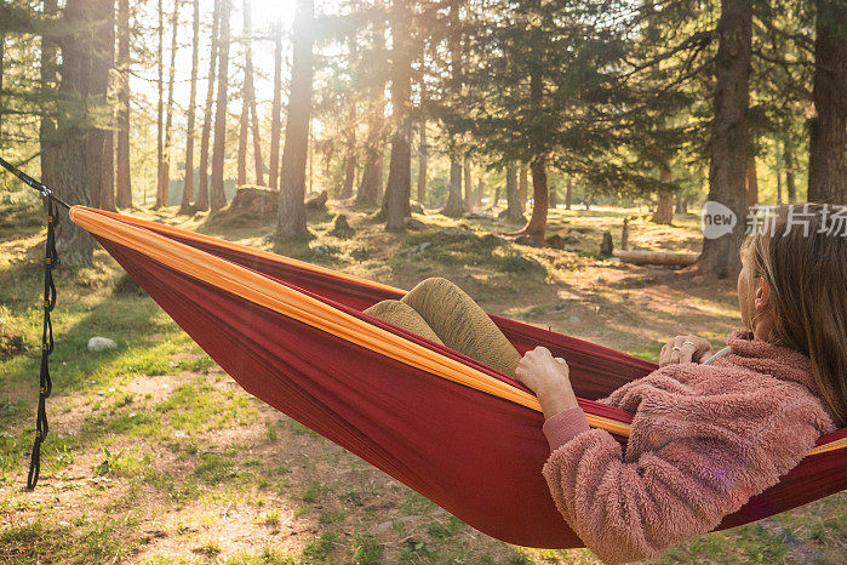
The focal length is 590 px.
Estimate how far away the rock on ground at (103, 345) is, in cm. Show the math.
Opposite edges: (86, 345), (116, 344)
Physical size ~ 20.1 cm
Size in the image = sqrt((116 - 86)**2 + (345 - 344)**2) = 30 px
Distance = focal length * physical size / size in the image = 590 * 20.1 / 30 = 395.3 cm
